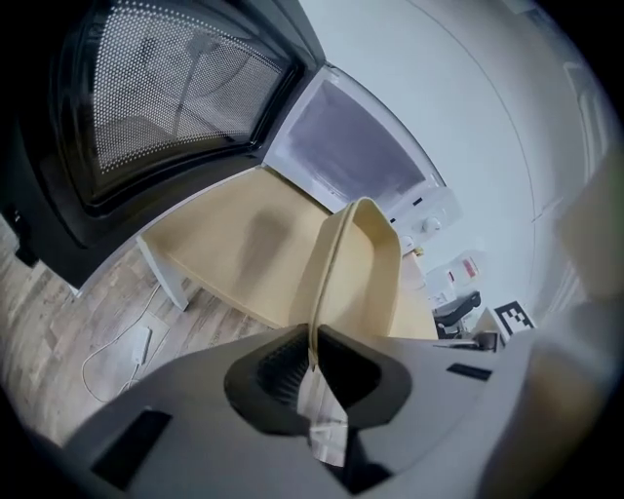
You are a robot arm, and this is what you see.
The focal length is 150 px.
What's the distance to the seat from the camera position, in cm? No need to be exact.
no seat visible
